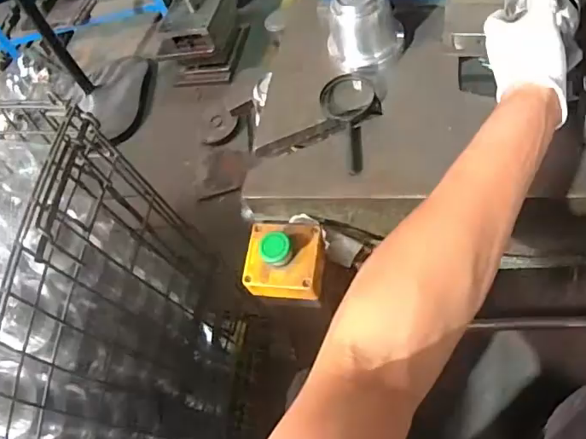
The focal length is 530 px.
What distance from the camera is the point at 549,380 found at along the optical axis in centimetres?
105.9

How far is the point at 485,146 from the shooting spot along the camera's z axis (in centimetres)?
35.3

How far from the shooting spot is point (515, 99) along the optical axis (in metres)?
0.356

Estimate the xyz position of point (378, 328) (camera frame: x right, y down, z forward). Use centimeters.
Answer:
(5.2, 6.9, 32.2)

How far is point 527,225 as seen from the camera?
53.2 cm

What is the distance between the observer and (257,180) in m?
0.551

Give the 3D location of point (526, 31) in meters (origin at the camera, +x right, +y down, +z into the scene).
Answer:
(0.186, -0.156, 0.379)

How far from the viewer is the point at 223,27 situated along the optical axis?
160.1 centimetres

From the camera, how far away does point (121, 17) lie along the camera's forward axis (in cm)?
189.5

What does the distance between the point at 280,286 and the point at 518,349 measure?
31.13 inches

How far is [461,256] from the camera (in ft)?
1.092

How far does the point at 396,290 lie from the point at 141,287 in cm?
55.0

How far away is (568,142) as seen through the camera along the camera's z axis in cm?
46.5

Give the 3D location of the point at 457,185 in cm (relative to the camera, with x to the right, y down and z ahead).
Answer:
(11.3, -2.3, 34.8)
